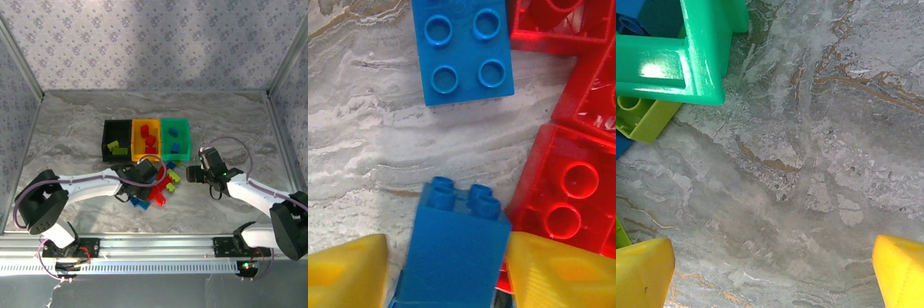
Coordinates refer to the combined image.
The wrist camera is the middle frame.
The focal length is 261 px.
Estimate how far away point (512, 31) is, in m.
0.085
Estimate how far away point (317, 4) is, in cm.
10.6
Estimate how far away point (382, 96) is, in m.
0.110
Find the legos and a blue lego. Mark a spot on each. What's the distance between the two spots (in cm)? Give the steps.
Legos: pixel (459, 44), depth ≈ 8.7 cm
Blue lego: pixel (457, 255), depth ≈ 7.7 cm
Difference in the image plane ≈ 6.7 cm
Depth difference = 8.7 − 7.7 = 1.0 cm
Total distance = √(difference in the image plane² + depth difference²) = √(6.7² + 1.0²) = 6.8 cm
